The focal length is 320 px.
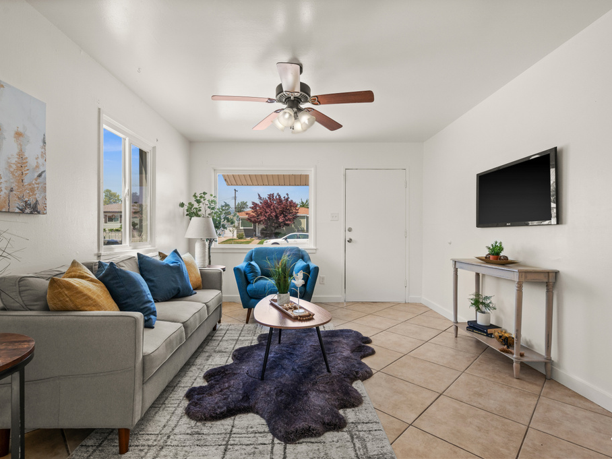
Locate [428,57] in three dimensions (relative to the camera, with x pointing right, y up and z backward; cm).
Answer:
(94, 133, -247)

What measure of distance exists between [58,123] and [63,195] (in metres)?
0.49

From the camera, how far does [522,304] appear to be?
2519 millimetres

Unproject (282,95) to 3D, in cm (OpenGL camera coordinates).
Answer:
(-19, 107, -251)

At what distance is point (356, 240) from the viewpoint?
4.78 meters

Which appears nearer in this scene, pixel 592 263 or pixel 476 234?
pixel 592 263

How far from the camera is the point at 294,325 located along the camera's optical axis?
2.20 metres

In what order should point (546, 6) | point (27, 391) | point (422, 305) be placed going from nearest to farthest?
point (27, 391) → point (546, 6) → point (422, 305)

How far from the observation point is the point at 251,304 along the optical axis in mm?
3586

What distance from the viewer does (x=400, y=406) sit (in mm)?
1975

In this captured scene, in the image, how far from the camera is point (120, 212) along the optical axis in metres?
3.02

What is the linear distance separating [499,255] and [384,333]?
4.42 ft

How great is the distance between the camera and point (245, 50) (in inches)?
91.9

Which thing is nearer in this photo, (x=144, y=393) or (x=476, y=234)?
(x=144, y=393)

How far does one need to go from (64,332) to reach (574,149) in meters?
3.30

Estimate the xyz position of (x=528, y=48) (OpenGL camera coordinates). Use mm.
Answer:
(1634, 1328, -2376)

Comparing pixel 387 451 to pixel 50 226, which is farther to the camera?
pixel 50 226

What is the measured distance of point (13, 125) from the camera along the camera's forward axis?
1.74 meters

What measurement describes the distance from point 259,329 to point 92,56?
2.86 metres

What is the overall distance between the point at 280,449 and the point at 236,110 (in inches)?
124

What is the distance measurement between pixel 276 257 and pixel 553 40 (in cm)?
340

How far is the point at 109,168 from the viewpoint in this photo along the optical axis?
9.42 feet

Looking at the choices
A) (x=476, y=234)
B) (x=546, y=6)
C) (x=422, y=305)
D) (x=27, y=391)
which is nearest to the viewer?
(x=27, y=391)
